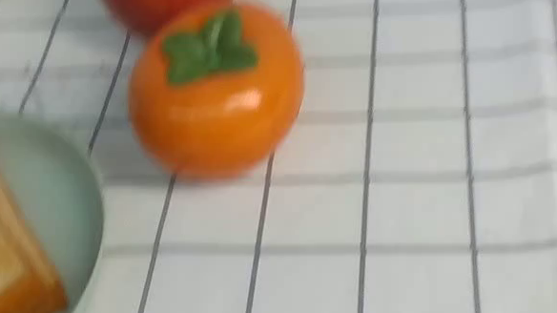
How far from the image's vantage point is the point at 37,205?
16.37 inches

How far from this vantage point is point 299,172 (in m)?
0.415

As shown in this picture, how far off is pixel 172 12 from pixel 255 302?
16.4 centimetres

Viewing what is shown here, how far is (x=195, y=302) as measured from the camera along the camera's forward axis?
0.374 metres

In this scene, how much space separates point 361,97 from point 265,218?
3.42 inches

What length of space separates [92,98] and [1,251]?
13.4 centimetres

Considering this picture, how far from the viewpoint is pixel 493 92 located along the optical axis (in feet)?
1.411

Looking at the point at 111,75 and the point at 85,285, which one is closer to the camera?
the point at 85,285

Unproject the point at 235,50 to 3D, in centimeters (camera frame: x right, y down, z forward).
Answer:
(-2.0, -4.8, 38.9)

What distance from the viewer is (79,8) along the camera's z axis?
0.525m

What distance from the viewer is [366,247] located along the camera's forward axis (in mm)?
380

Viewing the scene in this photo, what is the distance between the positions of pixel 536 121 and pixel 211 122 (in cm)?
15.6

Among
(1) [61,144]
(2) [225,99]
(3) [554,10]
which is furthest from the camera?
(3) [554,10]

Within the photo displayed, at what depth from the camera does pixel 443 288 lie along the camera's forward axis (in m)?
0.361

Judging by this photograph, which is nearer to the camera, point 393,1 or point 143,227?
point 143,227

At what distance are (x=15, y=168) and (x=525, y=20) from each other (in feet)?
0.901

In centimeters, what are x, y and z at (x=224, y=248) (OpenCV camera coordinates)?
(-2.4, 4.2, 39.1)

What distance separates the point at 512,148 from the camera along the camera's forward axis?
40.5 centimetres

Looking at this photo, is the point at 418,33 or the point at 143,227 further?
the point at 418,33

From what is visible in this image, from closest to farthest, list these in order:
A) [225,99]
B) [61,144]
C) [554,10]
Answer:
[225,99] < [61,144] < [554,10]

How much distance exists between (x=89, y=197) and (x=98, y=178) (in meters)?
0.012

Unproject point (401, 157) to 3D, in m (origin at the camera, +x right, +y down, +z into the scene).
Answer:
(0.058, 0.001, 0.411)

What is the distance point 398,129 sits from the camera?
42.3 cm
